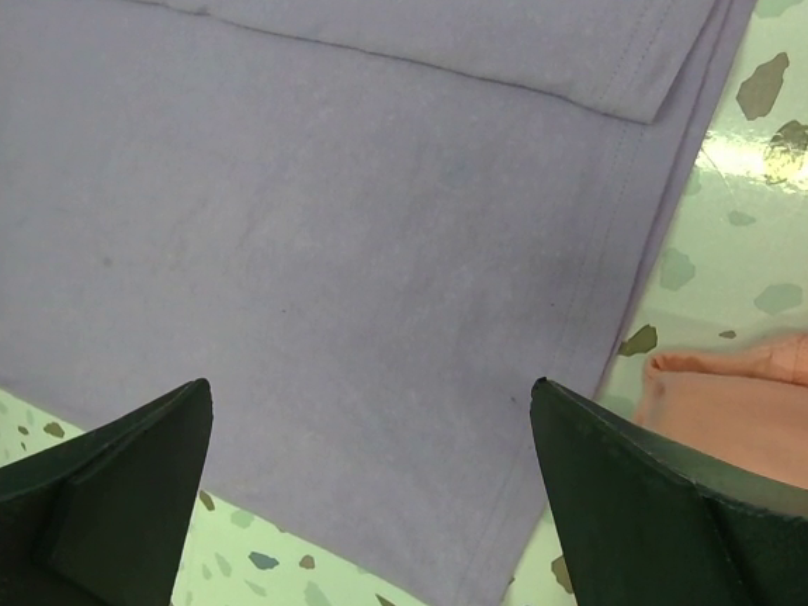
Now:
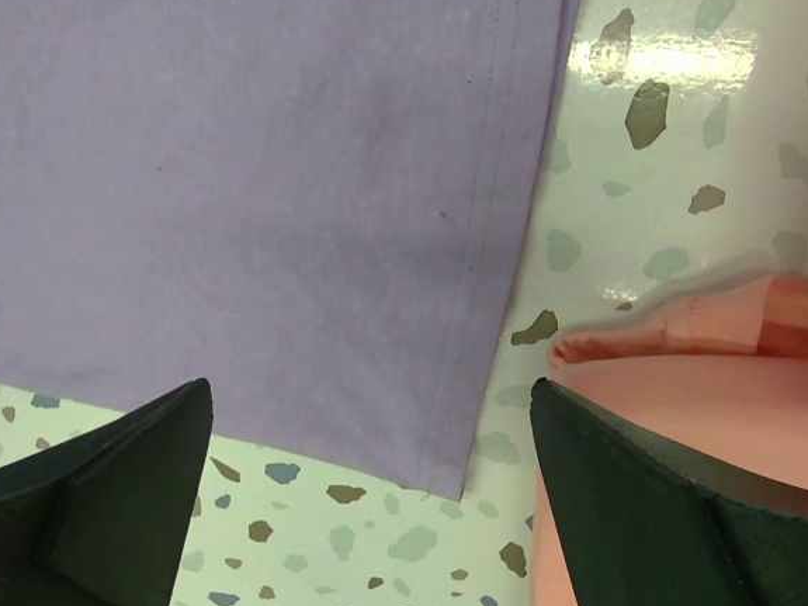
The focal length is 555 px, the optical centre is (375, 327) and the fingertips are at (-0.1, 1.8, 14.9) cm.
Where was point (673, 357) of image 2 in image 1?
[770, 382]
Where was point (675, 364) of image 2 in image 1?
[771, 389]
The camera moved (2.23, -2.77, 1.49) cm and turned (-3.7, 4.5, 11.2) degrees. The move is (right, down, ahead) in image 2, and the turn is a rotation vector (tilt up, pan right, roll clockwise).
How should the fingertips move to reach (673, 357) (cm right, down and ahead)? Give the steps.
Same point in image 1: (770, 382)
Lens distortion: small
Without the rotation = (770, 382) rotated by (3.7, -4.5, -11.2) degrees = (707, 275)
Parallax in y = 275 - 357 = -82 px
Pixels from centre = 275 - 327 = -52 px
Depth = (focal length * move down - pixels from centre * move ahead) / parallax = (555 * (-2.77) - (-52) * 1.49) / (-82) = (-1537.35 - (-77.48)) / (-82) = -1459.87 / (-82) = 17.8 cm
Right of the camera = (x - centre x) * depth / focal length = (673 - 375) * 17.8 / 555 = 9.6 cm
Down from the camera = (y - centre y) * depth / focal length = (357 - 327) * 17.8 / 555 = 1.0 cm
Offset = (right, down, depth) - fingertips = (9.6, 1.0, 17.8) - (-0.1, 1.8, 14.9) = (9.7, -0.8, 2.9) cm
Is that point where the fingertips would close? no
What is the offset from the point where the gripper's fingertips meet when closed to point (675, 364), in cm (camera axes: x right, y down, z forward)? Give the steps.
Same point in image 1: (771, 389)
Lens distortion: small
Without the rotation = (771, 389) rotated by (3.7, -4.5, -11.2) degrees = (709, 281)
Parallax in y = 281 - 364 = -83 px
Pixels from centre = 281 - 327 = -46 px
Depth = (focal length * move down - pixels from centre * move ahead) / parallax = (555 * (-2.77) - (-46) * 1.49) / (-83) = (-1537.35 - (-68.54)) / (-83) = -1468.81 / (-83) = 17.7 cm
Right of the camera = (x - centre x) * depth / focal length = (675 - 375) * 17.7 / 555 = 9.6 cm
Down from the camera = (y - centre y) * depth / focal length = (364 - 327) * 17.7 / 555 = 1.2 cm
Offset = (right, down, depth) - fingertips = (9.6, 1.2, 17.7) - (-0.1, 1.8, 14.9) = (9.7, -0.6, 2.8) cm
Is that point where the fingertips would close? no
